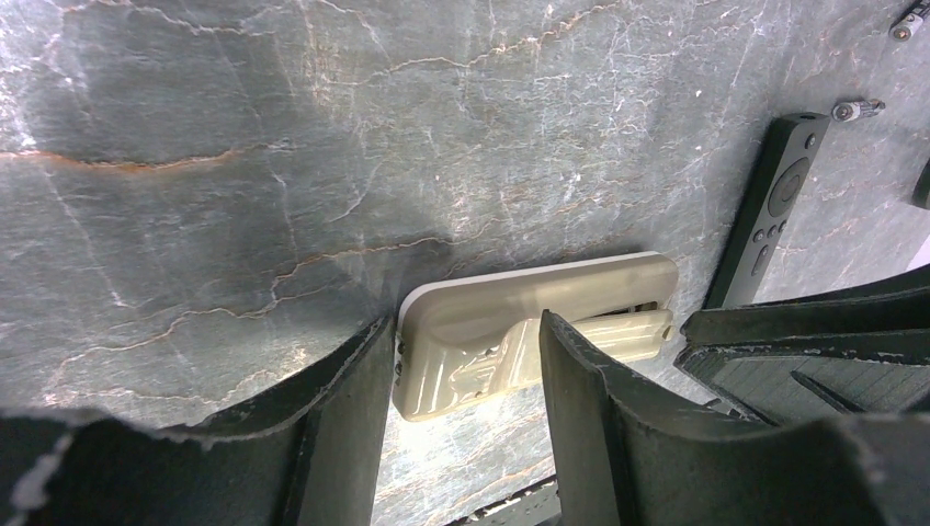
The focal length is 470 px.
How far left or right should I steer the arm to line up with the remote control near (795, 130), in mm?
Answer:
153 mm to the right
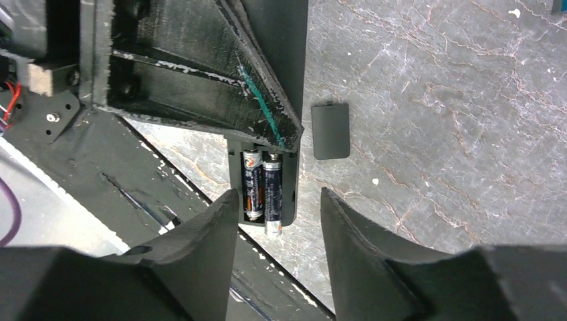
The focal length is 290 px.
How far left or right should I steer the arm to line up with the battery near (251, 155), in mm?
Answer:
14 mm to the left
